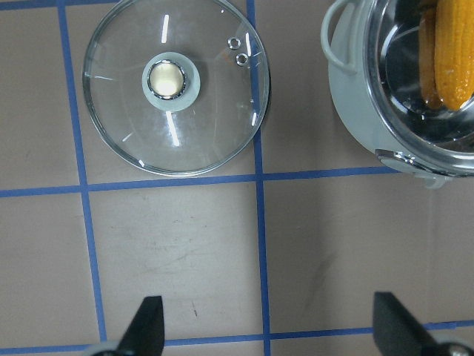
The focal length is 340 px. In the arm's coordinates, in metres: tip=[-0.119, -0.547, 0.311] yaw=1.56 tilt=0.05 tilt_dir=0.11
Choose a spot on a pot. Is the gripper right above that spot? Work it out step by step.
Pot: at (355, 97)
Going straight down, the gripper lands at: (246, 186)
Offset right in the picture ≈ 0.111 m
Offset up in the picture ≈ 0.110 m
Picture right, in the arm's axes = (cos(yaw), sin(yaw)) = (cos(1.56), sin(1.56)) = (0.011, 1.000)
Picture up, in the arm's axes = (-sin(yaw), cos(yaw)) = (-1.000, 0.011)
Move = offset right · picture right + offset up · picture up = 0.111 · (0.011, 1.000) + 0.110 · (-1.000, 0.011) = (-0.109, 0.112) m
Target = tip + move = (-0.119, -0.547) + (-0.109, 0.112) = (-0.228, -0.435) m
Distance to move = √((-0.109)² + 0.112²) = 0.156 m
Lined up (within 0.02 m)? 0.156 ≥ 0.02, so no
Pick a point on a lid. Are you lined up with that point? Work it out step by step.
Lid: at (126, 119)
Going straight down, the gripper lands at: (246, 186)
Offset right in the picture ≈ -0.159 m
Offset up in the picture ≈ 0.092 m
Picture right, in the arm's axes = (cos(yaw), sin(yaw)) = (cos(1.56), sin(1.56)) = (0.011, 1.000)
Picture up, in the arm's axes = (-sin(yaw), cos(yaw)) = (-1.000, 0.011)
Move = offset right · picture right + offset up · picture up = -0.159 · (0.011, 1.000) + 0.092 · (-1.000, 0.011) = (-0.094, -0.158) m
Target = tip + move = (-0.119, -0.547) + (-0.094, -0.158) = (-0.213, -0.705) m
Distance to move = √((-0.094)² + (-0.158)²) = 0.184 m
Lined up (within 0.02 m)? 0.184 ≥ 0.02, so no
